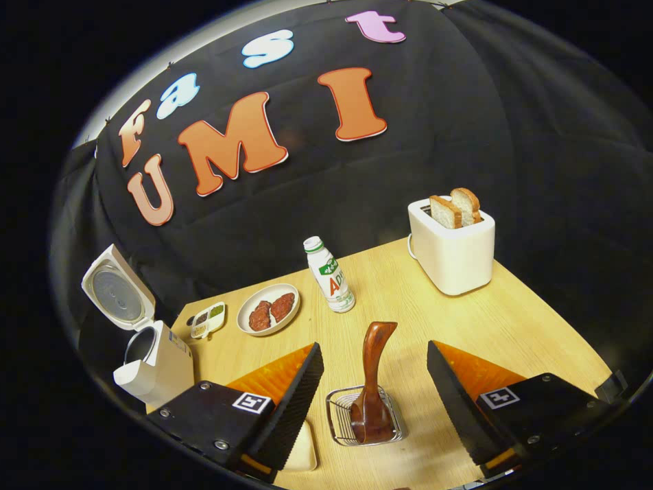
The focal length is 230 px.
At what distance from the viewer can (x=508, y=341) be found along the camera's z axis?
0.719 ft

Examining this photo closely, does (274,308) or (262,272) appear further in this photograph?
(262,272)

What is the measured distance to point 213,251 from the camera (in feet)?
2.647

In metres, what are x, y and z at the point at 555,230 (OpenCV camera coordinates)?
(0.745, -0.062, 0.425)

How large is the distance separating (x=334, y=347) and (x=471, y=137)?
795mm

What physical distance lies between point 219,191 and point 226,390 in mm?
749

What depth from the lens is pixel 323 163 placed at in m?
0.632

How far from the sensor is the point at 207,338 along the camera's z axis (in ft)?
1.817

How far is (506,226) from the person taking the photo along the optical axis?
65.3cm

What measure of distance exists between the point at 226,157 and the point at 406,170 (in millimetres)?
592

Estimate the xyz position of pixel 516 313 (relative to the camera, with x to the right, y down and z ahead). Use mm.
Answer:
(318, 136, 254)

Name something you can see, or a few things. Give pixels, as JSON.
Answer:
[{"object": "wire chopstick holder", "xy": [341, 423]}]

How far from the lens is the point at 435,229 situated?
1.102 feet

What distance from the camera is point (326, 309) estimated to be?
50.6 centimetres

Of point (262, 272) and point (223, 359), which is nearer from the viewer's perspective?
point (223, 359)

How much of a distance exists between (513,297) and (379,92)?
70.7 cm

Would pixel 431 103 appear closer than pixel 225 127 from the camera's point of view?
Yes

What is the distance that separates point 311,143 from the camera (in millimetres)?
601
